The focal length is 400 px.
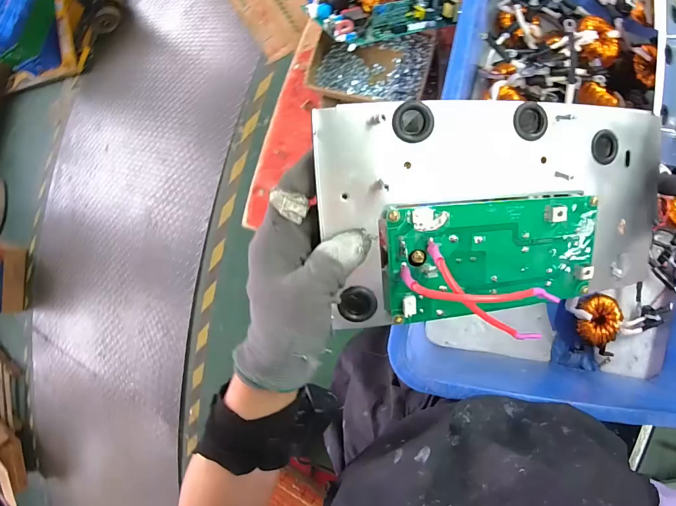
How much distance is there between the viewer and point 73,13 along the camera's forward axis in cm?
146.8

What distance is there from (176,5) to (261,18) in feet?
3.814

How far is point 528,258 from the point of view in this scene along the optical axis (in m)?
0.252

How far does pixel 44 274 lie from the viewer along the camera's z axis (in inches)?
80.50

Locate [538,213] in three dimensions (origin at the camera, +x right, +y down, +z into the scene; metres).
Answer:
(0.132, -0.026, 0.242)

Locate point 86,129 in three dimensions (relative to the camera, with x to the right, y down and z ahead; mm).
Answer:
(-1399, -637, 1793)

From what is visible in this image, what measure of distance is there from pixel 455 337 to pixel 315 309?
1.147 ft

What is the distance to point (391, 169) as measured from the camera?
240mm

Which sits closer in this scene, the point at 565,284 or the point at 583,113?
the point at 583,113

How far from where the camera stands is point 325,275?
23.0 cm

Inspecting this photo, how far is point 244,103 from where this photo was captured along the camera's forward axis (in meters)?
1.526

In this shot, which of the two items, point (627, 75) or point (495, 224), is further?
point (627, 75)

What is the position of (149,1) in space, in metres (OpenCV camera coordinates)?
(-1.124, -1.356, 1.740)

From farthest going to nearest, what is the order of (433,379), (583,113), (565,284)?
(433,379)
(565,284)
(583,113)

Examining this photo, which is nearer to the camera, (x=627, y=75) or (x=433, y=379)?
(x=433, y=379)

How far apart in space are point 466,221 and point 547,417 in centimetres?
18.3

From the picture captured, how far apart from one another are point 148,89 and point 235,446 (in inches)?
74.85

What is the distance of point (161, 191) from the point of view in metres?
1.620

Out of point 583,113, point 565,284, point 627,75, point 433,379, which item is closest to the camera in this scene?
point 583,113

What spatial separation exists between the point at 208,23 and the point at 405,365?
188.5 centimetres

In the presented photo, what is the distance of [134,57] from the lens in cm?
176.4

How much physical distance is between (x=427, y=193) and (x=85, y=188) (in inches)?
83.05

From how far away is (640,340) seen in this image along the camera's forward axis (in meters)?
0.456
